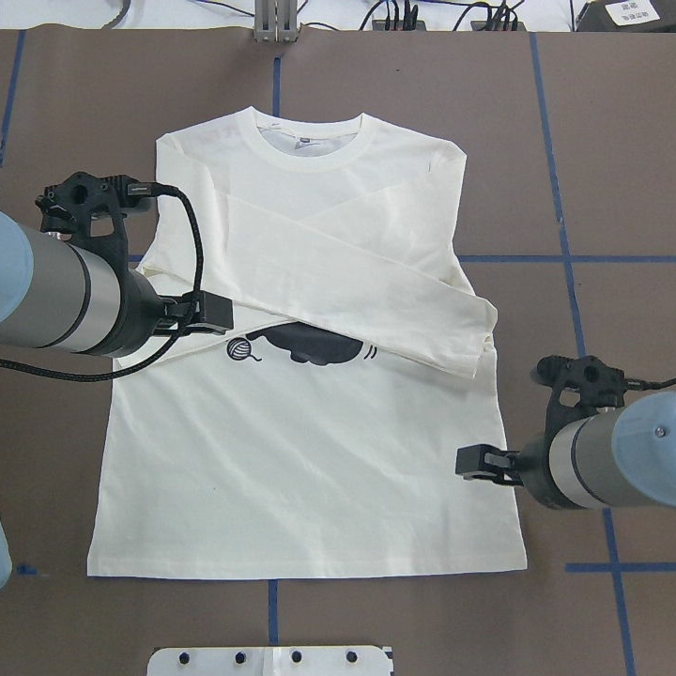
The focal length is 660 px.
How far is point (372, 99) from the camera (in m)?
0.992
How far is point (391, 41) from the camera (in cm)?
103.3
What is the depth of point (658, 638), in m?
0.735
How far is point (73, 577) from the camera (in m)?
0.754
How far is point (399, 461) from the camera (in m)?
0.800
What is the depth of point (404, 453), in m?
0.804
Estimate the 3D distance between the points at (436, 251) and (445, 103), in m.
0.257
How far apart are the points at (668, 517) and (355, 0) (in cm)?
98.9
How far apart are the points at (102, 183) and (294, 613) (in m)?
0.513
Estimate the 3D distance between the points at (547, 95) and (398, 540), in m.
0.700
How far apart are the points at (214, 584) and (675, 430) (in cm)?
51.6
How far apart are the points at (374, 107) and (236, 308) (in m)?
0.386
